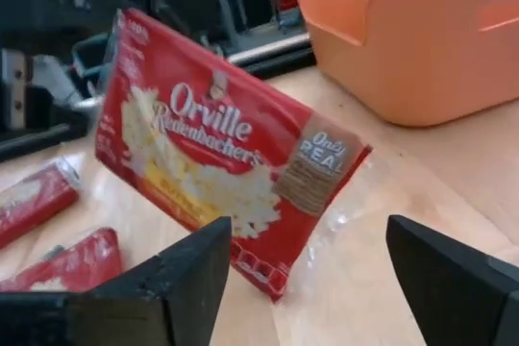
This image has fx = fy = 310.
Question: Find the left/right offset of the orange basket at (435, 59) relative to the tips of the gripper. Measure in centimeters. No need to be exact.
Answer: 10 cm right

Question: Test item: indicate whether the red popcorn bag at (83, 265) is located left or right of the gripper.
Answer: left

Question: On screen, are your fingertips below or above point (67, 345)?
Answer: above

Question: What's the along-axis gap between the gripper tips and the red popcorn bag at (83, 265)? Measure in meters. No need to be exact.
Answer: 0.08 m

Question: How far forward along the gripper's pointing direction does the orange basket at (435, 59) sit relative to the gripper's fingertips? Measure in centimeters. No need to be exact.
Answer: 14 cm

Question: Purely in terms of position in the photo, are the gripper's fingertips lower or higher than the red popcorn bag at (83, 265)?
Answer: higher

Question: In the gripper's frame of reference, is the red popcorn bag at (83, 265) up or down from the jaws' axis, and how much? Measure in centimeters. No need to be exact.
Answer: 7 cm down

